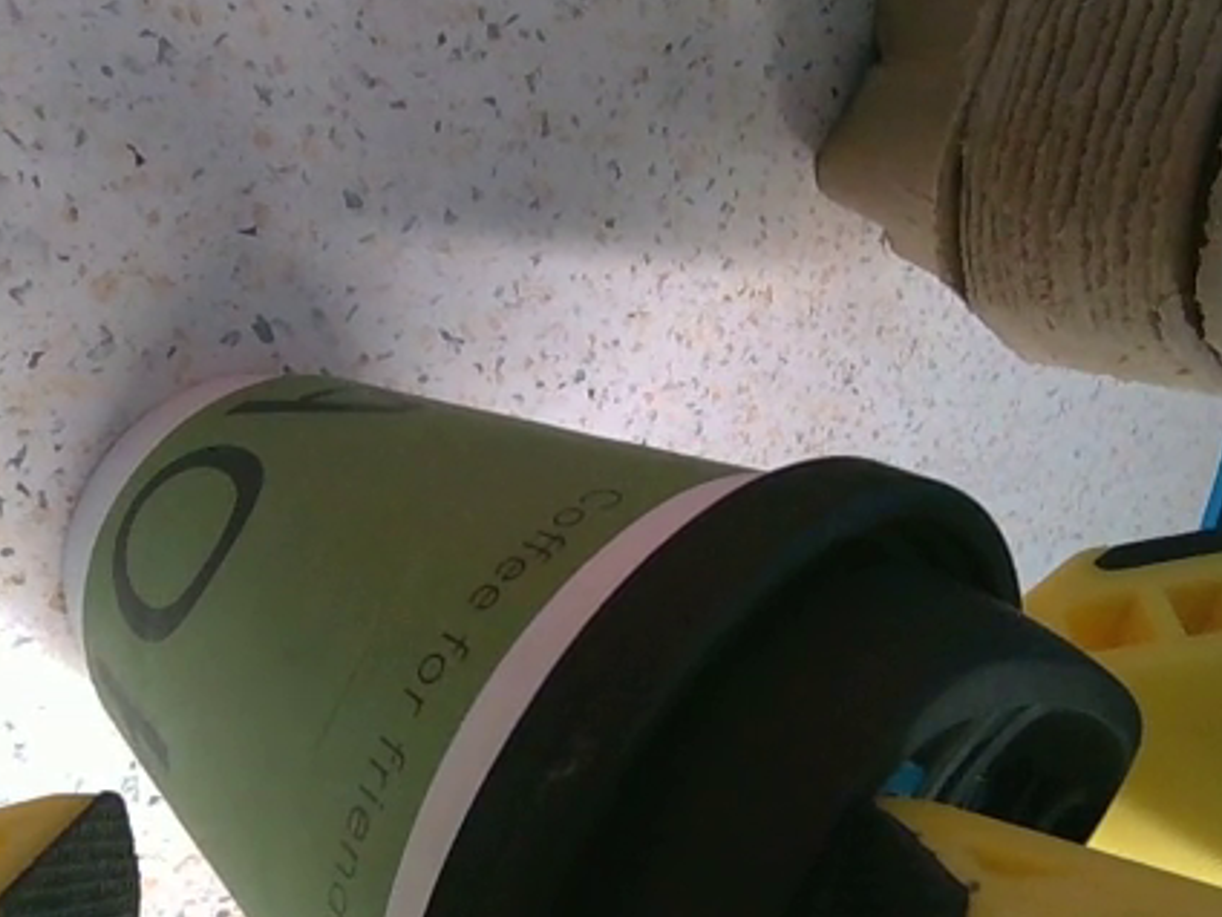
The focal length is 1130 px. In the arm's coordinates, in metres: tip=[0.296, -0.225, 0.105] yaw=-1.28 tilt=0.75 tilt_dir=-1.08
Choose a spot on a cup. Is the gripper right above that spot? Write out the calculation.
Cup: pixel (350, 615)
Going straight down, the gripper lands at: (476, 854)
Error right in the picture ~ 0.006 m, ignoring height (the point only appears left of the landing spot because of the viewpoint)
Error up in the picture ~ 0.011 m
Picture right, in the arm's axes = (cos(yaw), sin(yaw)) = (cos(-1.28), sin(-1.28)) = (0.287, -0.958)
Picture up, in the arm's axes = (-sin(yaw), cos(yaw)) = (0.958, 0.287)
Move = error right * picture right + error up * picture up = 0.006 * (0.287, -0.958) + 0.011 * (0.958, 0.287) = (0.012, -0.003) m
Goal = tip + move = (0.296, -0.225) + (0.012, -0.003) = (0.308, -0.228) m
Distance to move = sqrt(0.012**2 + (-0.003)**2) = 0.012 m
Lined up (within 0.02 m)? 0.012 < 0.02, so yes
